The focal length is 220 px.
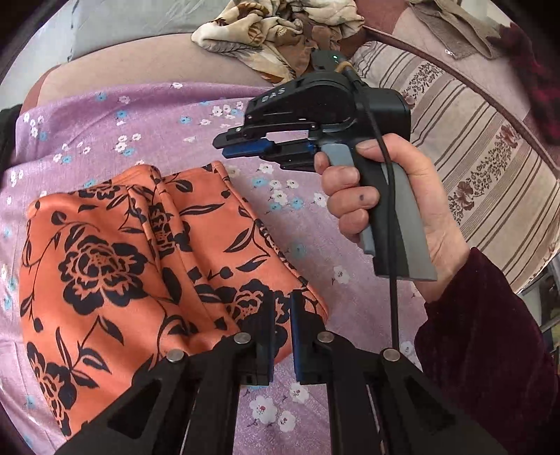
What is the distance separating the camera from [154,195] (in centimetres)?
19.8

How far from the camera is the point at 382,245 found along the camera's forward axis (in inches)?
4.97

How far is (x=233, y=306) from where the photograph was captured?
0.556 ft

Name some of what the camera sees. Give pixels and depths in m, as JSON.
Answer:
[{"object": "bed", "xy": [168, 129], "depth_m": 0.331}, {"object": "orange garment", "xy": [116, 252], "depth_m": 0.127}]

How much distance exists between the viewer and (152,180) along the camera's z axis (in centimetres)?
20.4

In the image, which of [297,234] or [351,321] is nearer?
[351,321]

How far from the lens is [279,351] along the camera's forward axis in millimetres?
153

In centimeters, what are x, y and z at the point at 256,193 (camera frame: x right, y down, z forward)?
(-3.1, -6.6, 29.0)

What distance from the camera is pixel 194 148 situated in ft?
1.040

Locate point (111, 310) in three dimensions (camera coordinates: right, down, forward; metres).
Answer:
(-0.102, 0.043, 0.097)

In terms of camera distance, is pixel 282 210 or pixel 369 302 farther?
pixel 282 210

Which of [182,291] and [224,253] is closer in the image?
[182,291]

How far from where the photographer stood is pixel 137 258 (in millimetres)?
136

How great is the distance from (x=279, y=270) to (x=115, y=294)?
0.133 metres

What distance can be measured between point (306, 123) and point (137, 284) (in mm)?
168

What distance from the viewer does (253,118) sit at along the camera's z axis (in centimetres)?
15.2

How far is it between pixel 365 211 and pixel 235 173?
22.3 cm

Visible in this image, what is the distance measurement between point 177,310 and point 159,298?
0.015 m
